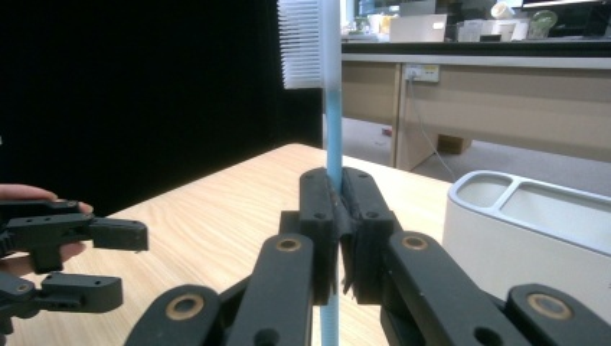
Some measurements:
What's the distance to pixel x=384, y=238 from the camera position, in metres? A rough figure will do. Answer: It's about 0.08 metres away.
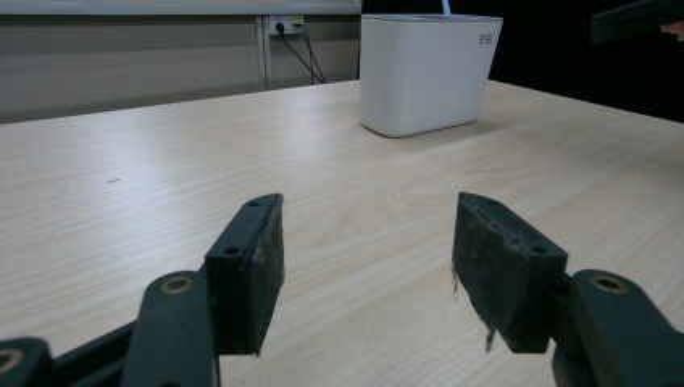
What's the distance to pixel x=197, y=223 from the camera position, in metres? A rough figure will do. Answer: It's about 0.22 metres away.
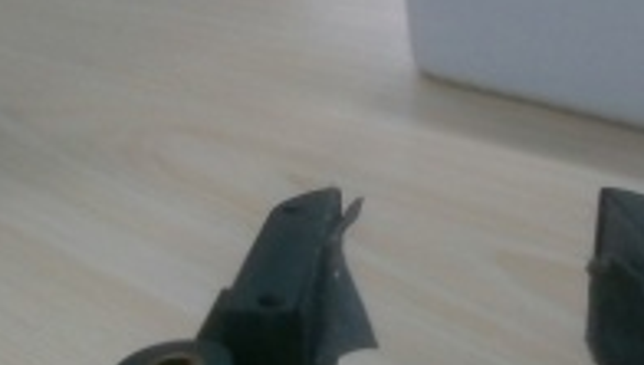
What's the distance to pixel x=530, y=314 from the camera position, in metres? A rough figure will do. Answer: It's about 0.19 metres away.
